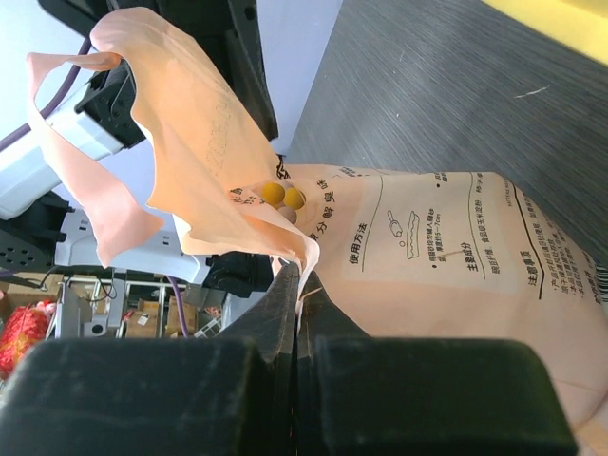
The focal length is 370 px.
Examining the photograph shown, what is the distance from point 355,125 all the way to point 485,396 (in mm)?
488

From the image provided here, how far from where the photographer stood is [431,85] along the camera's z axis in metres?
0.356

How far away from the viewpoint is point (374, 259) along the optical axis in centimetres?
15.6

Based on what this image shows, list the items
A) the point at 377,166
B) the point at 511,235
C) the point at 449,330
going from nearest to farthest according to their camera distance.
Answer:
the point at 449,330 → the point at 511,235 → the point at 377,166

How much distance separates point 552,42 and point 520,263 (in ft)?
0.580

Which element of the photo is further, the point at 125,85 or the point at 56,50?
the point at 56,50

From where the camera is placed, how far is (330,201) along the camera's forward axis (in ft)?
0.548

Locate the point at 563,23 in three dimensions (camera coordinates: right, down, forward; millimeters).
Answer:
(105, -83, 150)

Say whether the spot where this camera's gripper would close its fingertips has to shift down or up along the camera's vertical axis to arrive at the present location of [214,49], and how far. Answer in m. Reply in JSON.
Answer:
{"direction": "up", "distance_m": 0.139}

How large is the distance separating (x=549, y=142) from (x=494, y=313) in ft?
0.486

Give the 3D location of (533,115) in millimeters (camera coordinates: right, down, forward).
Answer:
(155, -76, 251)

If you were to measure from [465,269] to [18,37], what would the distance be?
2.428 feet

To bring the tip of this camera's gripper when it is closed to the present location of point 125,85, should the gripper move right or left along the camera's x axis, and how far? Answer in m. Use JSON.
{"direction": "left", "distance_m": 0.154}

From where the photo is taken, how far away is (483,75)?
29.7 cm

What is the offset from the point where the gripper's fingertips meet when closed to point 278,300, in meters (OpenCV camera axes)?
(-0.005, 0.002, -0.047)

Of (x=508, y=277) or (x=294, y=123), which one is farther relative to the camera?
(x=294, y=123)

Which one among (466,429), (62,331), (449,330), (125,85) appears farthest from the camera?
(62,331)

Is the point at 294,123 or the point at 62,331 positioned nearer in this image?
the point at 62,331

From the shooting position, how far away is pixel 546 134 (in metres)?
0.240

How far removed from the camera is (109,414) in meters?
0.030

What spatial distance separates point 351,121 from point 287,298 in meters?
0.440

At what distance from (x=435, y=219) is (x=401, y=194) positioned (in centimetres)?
2.0

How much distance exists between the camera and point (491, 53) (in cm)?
29.2

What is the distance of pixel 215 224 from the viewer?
12.2 cm

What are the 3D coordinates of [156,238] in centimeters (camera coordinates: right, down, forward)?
(-21.0, 1.6, 52.2)

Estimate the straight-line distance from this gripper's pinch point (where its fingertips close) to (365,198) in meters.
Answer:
0.048

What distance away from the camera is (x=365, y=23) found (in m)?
0.503
